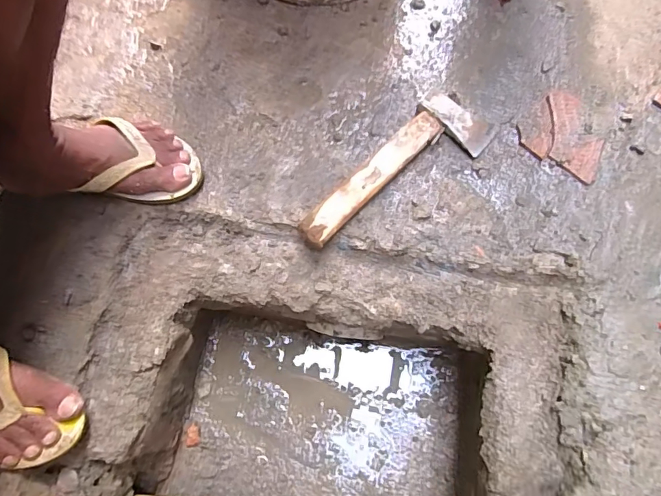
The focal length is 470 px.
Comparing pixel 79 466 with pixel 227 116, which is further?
pixel 227 116

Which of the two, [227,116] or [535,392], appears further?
[227,116]

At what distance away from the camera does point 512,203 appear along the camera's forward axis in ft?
1.846

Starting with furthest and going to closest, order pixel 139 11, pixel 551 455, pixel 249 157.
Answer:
pixel 139 11 → pixel 249 157 → pixel 551 455

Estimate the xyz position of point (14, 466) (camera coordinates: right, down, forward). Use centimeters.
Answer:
(-32.2, 22.3, 48.4)

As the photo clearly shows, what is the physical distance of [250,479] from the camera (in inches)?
27.27

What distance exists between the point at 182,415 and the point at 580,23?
798 mm

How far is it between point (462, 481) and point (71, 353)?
21.43 inches

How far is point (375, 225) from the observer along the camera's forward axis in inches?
21.76

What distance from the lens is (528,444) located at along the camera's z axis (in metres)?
0.505

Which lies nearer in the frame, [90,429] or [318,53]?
[90,429]

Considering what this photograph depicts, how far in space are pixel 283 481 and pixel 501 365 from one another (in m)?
0.372

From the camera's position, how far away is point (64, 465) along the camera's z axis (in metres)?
0.527

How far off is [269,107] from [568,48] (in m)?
0.414

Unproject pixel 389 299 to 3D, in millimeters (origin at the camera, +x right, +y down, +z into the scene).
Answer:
(72, 62, 566)

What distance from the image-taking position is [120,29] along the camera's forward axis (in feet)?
2.170

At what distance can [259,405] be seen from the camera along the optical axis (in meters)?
0.723

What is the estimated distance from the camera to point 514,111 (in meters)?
0.596

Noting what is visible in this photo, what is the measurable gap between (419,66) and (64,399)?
583mm

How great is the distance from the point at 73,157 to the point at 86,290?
0.501 feet

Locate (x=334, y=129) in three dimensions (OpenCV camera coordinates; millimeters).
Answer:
(6, -153, 601)

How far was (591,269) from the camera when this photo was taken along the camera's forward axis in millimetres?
530

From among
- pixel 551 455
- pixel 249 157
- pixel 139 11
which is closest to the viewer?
pixel 551 455
